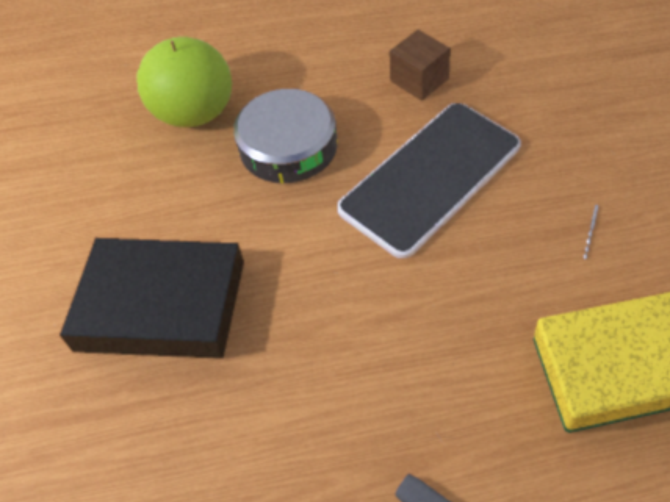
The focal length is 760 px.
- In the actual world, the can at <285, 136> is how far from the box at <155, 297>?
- It's about 6.6 inches.
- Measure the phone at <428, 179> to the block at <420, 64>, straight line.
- I get 4.3 inches.
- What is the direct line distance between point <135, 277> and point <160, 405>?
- My estimate is 3.7 inches.
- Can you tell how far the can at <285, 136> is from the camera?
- That's 24.8 inches.
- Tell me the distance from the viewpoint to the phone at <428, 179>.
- I'd estimate 24.7 inches.
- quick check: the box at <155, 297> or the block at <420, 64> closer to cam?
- That would be the box.
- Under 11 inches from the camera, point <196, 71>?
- No.
